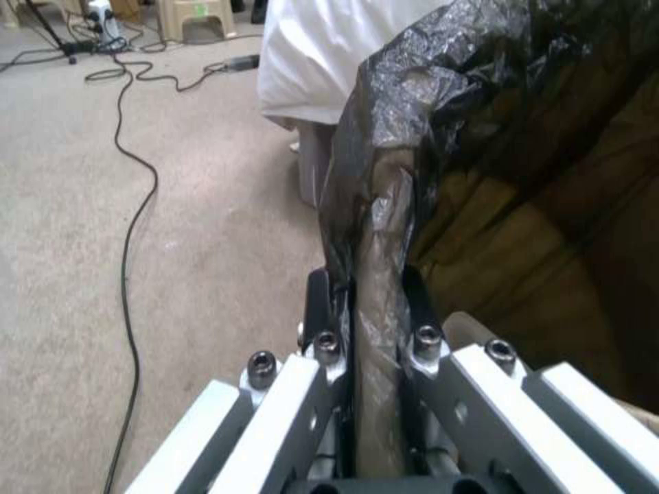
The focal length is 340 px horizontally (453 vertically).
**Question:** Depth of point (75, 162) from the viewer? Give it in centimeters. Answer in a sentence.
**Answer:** From the viewpoint of this photo, point (75, 162) is 88.4 centimeters away.

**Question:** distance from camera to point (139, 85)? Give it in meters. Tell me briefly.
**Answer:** Along the camera's viewing axis, point (139, 85) is 1.266 meters out.

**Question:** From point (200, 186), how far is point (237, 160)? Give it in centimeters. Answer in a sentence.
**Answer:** The real-world distance between point (200, 186) and point (237, 160) is approximately 13.1 centimeters.

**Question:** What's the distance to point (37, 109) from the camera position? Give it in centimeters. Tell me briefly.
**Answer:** The depth of point (37, 109) is 108.8 centimeters.

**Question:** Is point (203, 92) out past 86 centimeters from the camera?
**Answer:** Yes

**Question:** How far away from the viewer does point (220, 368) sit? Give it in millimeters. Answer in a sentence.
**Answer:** From the viewpoint of this photo, point (220, 368) is 505 millimeters away.

